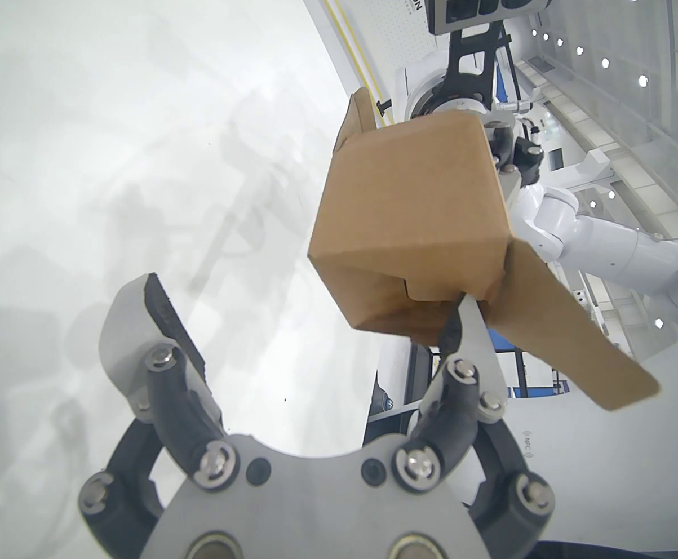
I'd like the distance from the camera to the point at (65, 127).
Around 14.7 cm.
Distance to the point at (580, 500) exceeds distance to the point at (97, 55) by how much?
The point at (580, 500) is farther by 16.3 cm.
Is the point at (262, 350) more in the foreground than the point at (324, 216)? Answer yes or no.
No.
For the log: distance between the point at (65, 303) and the point at (324, 216)?
About 15.5 cm.
Depth reading at the point at (562, 159)?
Close to 496.9 cm.
